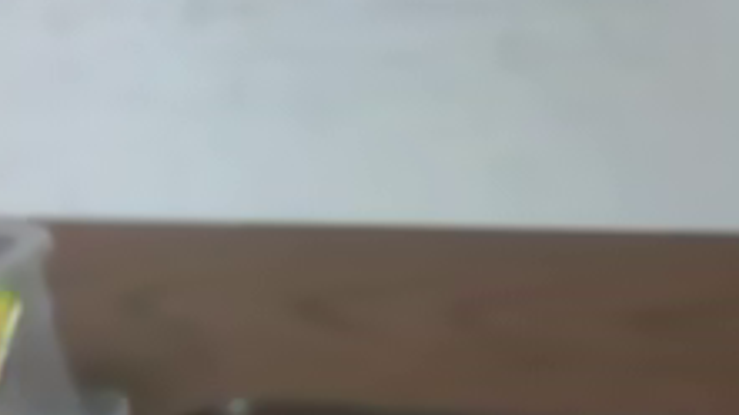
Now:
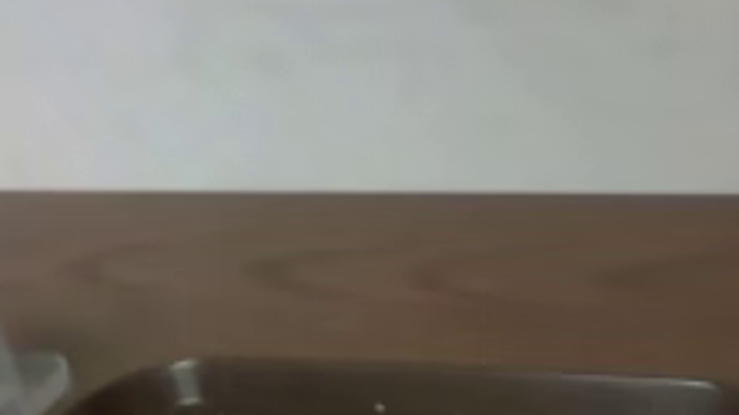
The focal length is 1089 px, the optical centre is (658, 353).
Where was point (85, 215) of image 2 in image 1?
[134, 247]
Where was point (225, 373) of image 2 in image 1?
[275, 414]
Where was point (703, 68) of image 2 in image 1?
[727, 115]
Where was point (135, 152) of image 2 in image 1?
[181, 185]
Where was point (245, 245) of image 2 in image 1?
[288, 281]
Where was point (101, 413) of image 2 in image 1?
out of view
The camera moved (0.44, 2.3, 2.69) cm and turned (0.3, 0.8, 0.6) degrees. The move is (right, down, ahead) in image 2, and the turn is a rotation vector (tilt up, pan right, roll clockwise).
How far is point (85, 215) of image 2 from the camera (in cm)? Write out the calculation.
In image 1: (134, 247)
Lens distortion: small
Corrected for the turn = (134, 247) rotated by (-0.3, -0.8, -0.6) degrees = (114, 258)
Parallax in y = 258 - 215 = 43 px
Pixels from centre = 258 - 353 = -95 px
Depth = (focal length × move down - pixels from centre × move ahead) / parallax = (1089 × 2.3 - (-95) × 2.69) / 43 = (2504.7 - (-255.55)) / 43 = 2760.25 / 43 = 64.2 cm
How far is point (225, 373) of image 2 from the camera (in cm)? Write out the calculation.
In image 1: (275, 414)
Lens distortion: small
Corrected for the turn = (275, 414) rotated by (-0.3, -0.8, -0.6) degrees = (258, 424)
Parallax in y = 424 - 373 = 51 px
Pixels from centre = 424 - 353 = 71 px
Depth = (focal length × move down - pixels from centre × move ahead) / parallax = (1089 × 2.3 - 71 × 2.69) / 51 = (2504.7 - 190.99) / 51 = 2313.71 / 51 = 45.4 cm
